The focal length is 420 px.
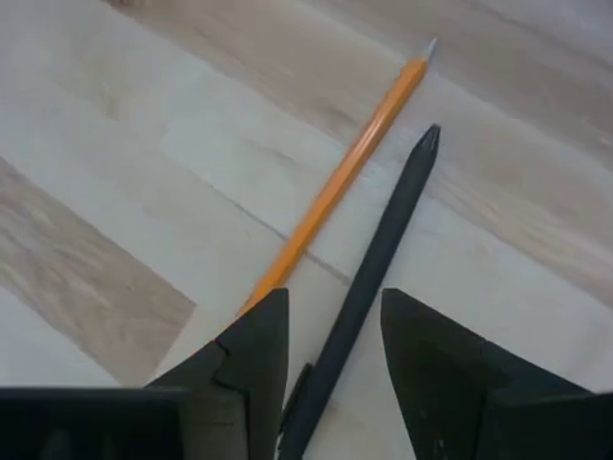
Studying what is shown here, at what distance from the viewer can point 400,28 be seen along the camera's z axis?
170 mm

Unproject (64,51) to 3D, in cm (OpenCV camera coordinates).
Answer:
(-11.3, -8.4, 19.1)

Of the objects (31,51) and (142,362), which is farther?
(31,51)

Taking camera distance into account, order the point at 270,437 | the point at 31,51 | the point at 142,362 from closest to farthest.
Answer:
the point at 270,437 < the point at 142,362 < the point at 31,51

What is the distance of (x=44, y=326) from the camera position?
17.9 cm

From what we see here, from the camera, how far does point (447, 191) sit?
162 millimetres

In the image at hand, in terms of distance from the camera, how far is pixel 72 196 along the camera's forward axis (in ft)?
0.60

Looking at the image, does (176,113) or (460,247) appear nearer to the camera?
(460,247)

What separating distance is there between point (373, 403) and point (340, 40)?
14.6 cm

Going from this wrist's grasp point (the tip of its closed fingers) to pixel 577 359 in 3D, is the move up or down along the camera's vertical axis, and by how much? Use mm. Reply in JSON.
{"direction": "down", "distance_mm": 27}

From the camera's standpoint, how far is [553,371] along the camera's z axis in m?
0.15

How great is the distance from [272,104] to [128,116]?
0.07 m

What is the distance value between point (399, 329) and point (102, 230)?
142 millimetres

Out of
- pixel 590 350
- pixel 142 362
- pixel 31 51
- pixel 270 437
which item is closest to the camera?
pixel 270 437

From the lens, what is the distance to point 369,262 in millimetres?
157

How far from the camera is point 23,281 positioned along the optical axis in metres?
0.18

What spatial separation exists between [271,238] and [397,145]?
2.47 inches

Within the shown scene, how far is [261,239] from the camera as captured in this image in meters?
0.17

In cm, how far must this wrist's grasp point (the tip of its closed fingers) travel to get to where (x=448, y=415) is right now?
4.4

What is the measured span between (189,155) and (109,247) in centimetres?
5.3

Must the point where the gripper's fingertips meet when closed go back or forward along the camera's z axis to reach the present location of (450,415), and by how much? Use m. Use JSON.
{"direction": "back", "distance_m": 0.039}

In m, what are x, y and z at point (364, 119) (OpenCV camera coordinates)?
(0.023, -0.045, 0.169)

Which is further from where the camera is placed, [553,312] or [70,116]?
[70,116]

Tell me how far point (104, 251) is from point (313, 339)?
0.322 ft

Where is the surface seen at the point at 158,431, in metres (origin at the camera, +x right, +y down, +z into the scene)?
(-0.013, 0.017, 0.036)

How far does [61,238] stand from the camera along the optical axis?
182 mm

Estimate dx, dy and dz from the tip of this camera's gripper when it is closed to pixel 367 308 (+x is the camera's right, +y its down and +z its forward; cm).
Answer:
(1.4, 1.0, 4.7)
